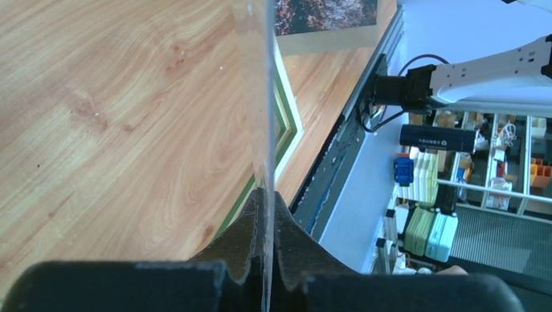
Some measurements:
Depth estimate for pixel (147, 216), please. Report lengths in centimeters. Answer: Around 28 cm
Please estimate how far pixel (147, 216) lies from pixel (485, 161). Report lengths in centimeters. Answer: Around 486 cm
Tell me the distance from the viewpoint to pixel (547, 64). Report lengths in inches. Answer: Around 19 in
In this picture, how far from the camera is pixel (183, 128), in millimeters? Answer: Around 300 mm
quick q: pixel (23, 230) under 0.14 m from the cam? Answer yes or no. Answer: No
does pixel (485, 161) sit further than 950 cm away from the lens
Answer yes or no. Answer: No
